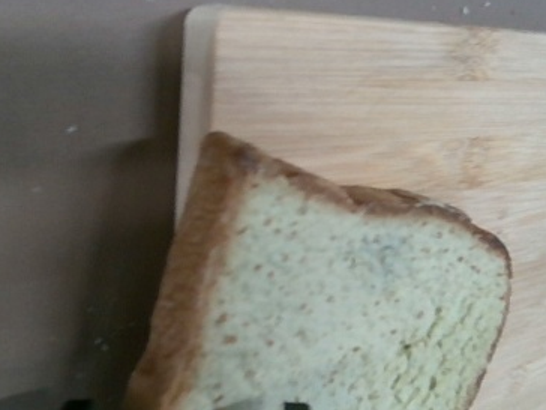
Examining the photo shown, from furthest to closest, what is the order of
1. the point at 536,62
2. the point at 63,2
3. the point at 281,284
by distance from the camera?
1. the point at 536,62
2. the point at 281,284
3. the point at 63,2

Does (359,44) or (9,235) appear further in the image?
(359,44)

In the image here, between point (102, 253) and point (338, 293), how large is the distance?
2.59 inches

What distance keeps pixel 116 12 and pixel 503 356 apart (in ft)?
0.732

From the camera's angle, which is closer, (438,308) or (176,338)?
(176,338)

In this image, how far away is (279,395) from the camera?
0.533 feet

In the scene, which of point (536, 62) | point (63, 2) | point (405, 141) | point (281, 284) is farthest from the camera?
point (536, 62)

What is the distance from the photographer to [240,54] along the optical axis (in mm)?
144

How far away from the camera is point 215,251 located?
0.445 feet

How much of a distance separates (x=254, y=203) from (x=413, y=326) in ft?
0.270

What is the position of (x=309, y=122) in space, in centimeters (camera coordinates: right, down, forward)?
(1.0, -2.3, 16.3)

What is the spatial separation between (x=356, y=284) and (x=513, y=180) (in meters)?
0.098

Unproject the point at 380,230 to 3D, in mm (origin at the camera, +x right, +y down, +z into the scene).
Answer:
(30, 7, 166)

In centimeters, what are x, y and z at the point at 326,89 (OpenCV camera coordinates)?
(1.4, -3.2, 16.3)

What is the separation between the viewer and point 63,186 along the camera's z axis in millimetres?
142

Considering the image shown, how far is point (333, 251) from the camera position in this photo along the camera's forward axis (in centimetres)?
15.8

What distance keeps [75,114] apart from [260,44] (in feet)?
0.161

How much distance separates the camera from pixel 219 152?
5.24 inches

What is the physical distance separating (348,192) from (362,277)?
0.98 inches

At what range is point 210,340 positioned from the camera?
14.2cm

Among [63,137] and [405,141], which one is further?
[405,141]

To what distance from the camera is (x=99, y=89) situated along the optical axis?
0.460 feet

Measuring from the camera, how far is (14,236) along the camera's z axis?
5.44 inches
